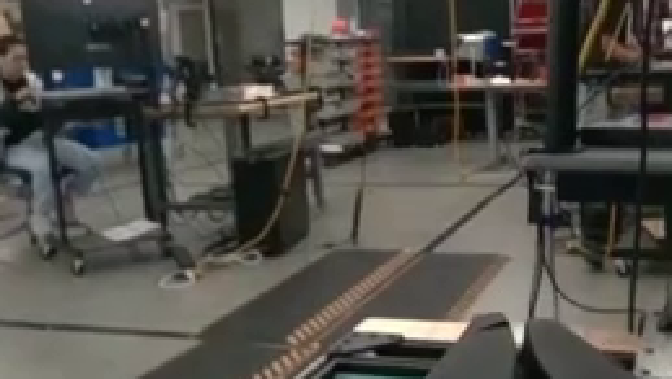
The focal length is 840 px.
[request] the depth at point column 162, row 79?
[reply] 4816 mm
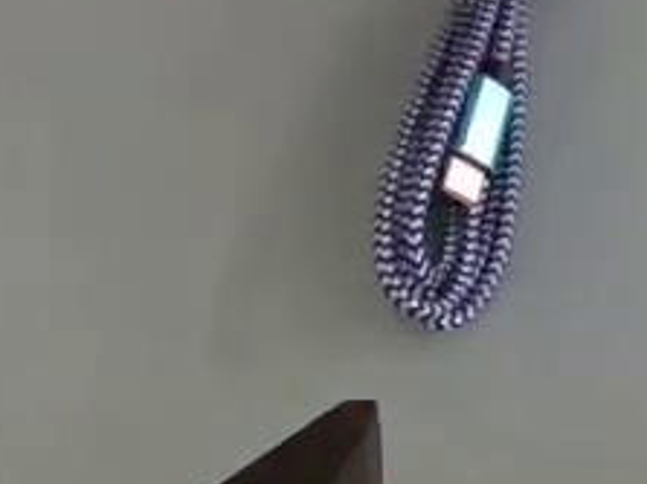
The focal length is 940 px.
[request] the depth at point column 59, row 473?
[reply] 174 mm
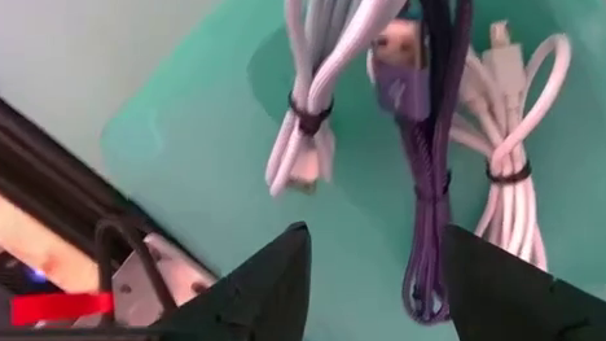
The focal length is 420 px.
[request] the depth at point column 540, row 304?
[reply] 62 mm
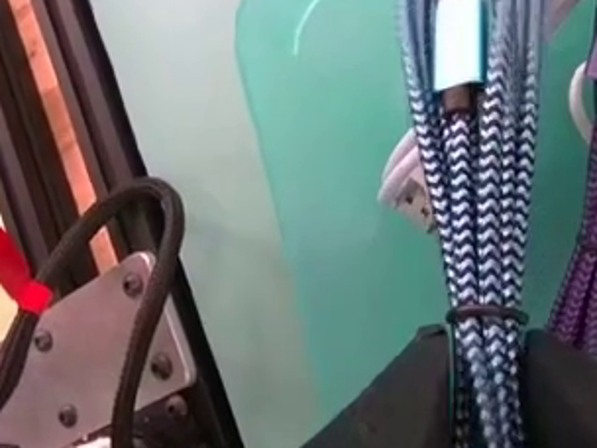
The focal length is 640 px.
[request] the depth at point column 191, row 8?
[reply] 245 mm
